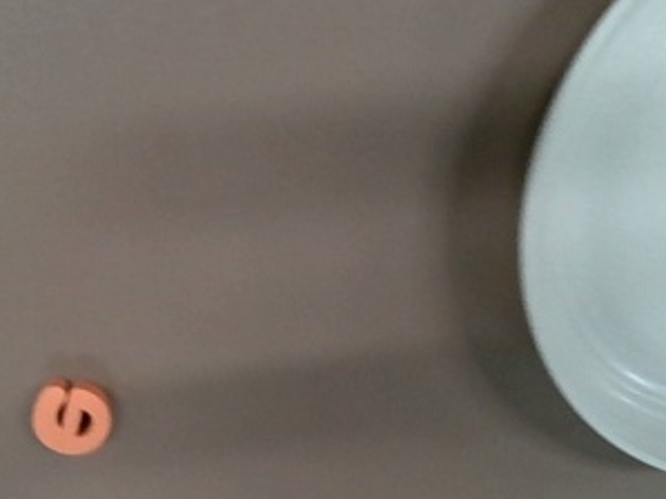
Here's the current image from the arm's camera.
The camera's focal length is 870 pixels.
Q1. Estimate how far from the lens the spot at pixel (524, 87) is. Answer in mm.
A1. 279 mm

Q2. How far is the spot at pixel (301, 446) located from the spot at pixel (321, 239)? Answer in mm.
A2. 76 mm

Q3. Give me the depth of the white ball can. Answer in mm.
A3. I don't see any white ball can in this image.

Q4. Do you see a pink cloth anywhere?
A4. no

